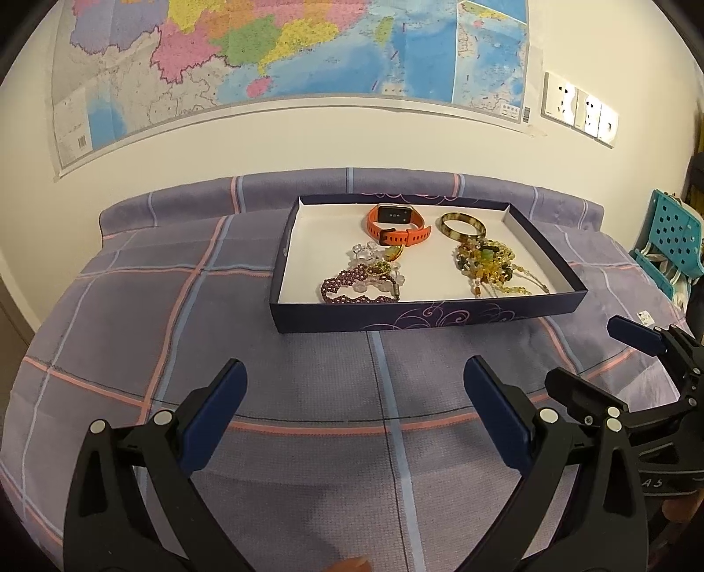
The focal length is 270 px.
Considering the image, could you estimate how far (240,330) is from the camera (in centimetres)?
19.9

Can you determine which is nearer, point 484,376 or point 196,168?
point 484,376

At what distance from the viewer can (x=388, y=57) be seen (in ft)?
0.891

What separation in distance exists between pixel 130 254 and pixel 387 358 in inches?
13.69

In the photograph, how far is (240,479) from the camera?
11.5cm

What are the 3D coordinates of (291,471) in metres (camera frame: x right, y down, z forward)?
(-0.035, 0.106, 0.123)

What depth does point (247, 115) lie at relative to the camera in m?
0.310

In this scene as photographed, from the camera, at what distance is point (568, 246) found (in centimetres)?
31.2

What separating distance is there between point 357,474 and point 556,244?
1.267ft

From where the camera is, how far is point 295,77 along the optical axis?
0.930 feet

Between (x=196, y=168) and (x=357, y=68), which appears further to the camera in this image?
(x=196, y=168)

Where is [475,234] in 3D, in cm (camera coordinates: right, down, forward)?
(15.3, -6.3, 31.4)

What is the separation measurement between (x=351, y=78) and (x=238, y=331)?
0.342 meters

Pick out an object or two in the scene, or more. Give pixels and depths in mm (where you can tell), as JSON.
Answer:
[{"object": "purple bead bracelet", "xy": [352, 288]}, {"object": "mottled bangle", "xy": [462, 225]}, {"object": "teal perforated chair", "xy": [673, 237]}, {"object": "gold pendant", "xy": [383, 260], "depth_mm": 253}, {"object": "purple plaid cover", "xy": [219, 352], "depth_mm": 182}, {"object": "shallow dark blue box", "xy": [422, 315], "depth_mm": 195}]

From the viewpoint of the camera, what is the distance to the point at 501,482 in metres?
0.112

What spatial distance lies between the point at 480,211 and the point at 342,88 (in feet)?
0.843

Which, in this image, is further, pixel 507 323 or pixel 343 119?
pixel 343 119

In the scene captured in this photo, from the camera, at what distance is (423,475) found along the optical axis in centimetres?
12.2
